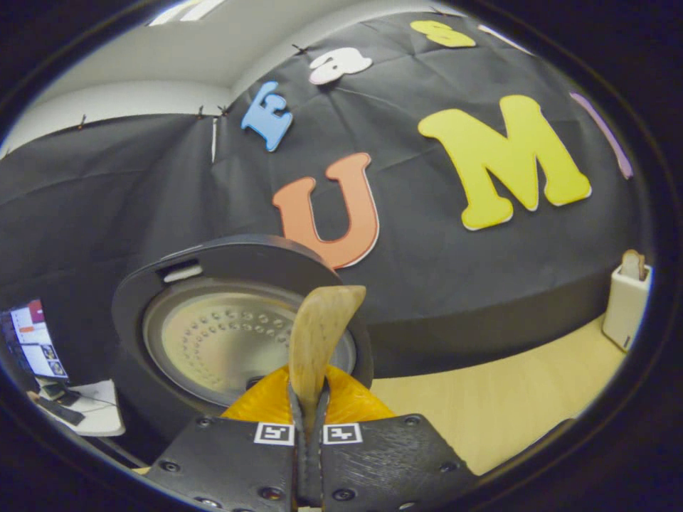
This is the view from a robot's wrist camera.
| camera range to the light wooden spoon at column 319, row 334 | 9.5 centimeters |
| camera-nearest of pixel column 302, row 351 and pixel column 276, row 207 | Pixel column 302, row 351 |
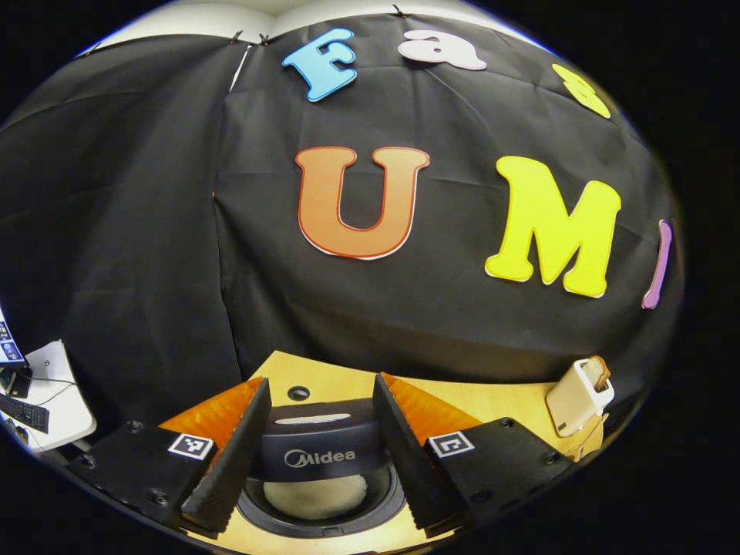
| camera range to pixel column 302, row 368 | 62.5 centimeters |
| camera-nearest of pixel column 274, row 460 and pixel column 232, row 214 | Pixel column 274, row 460 |
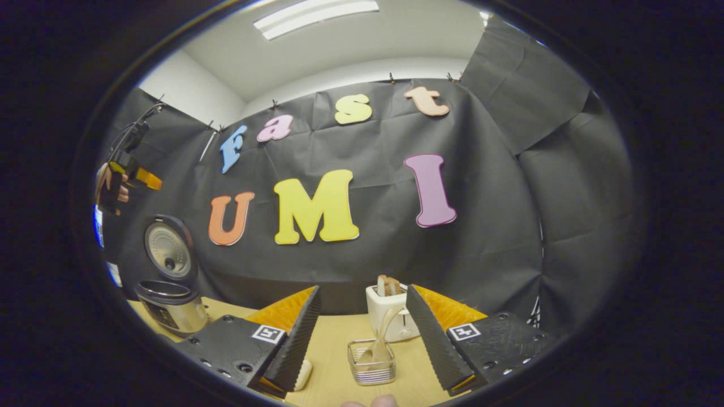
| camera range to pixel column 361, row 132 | 78.2 centimeters |
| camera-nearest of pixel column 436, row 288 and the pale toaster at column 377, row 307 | The pale toaster at column 377, row 307 |
